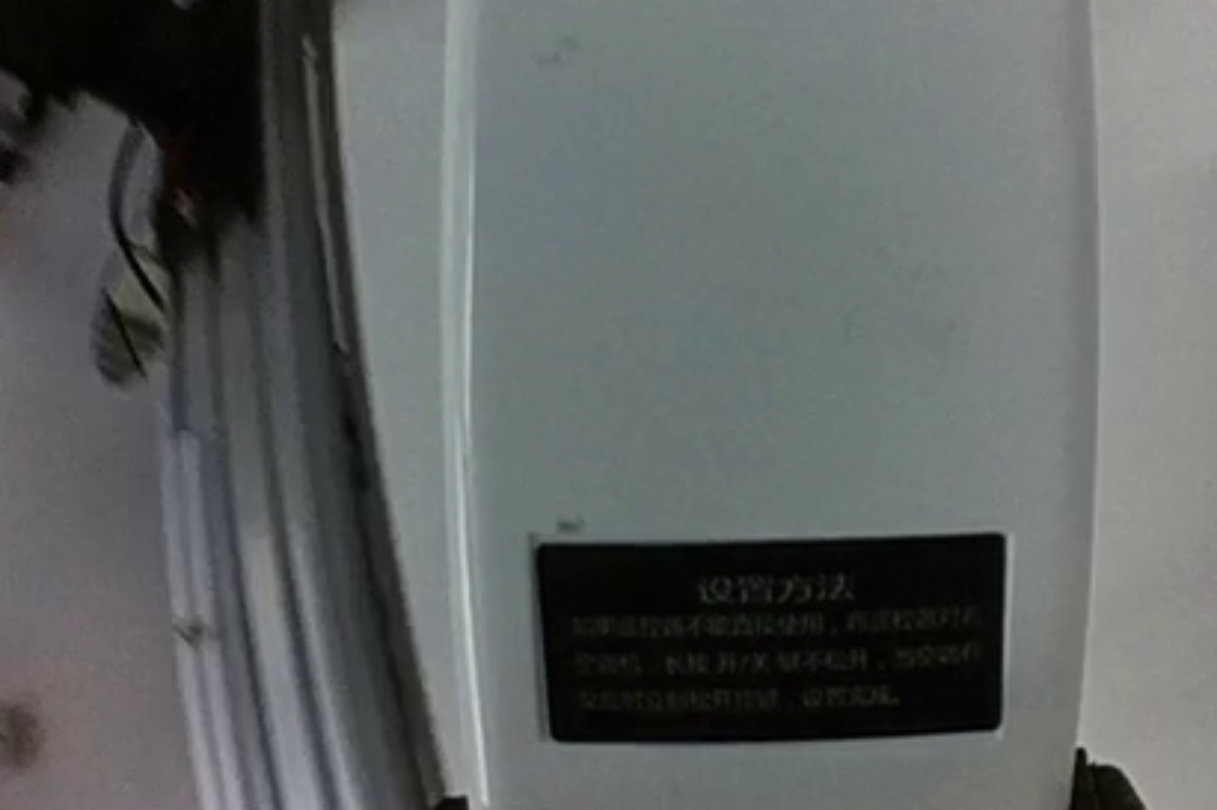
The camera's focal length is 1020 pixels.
> What's the depth to the black label? Roughly is fine. Reply in plain English.
Around 3 inches.
